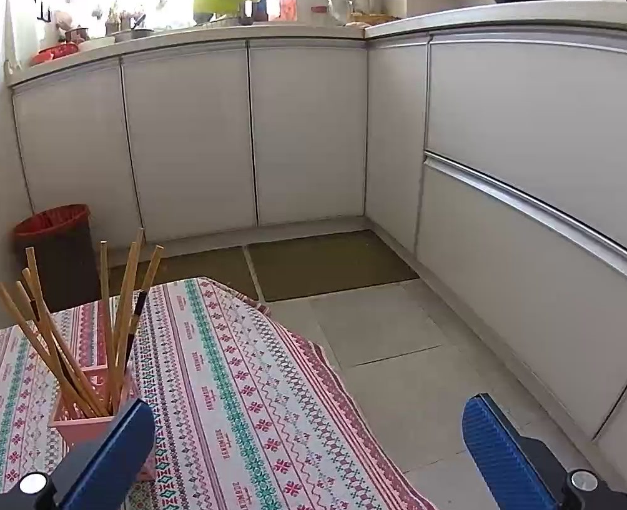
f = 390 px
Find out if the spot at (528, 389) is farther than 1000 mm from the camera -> No.
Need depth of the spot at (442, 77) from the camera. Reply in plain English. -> In this image, the depth of the spot at (442, 77) is roughly 823 mm.
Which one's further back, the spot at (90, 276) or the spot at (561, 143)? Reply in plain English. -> In this photo, of the spot at (90, 276) and the spot at (561, 143), the more distant one is the spot at (90, 276).
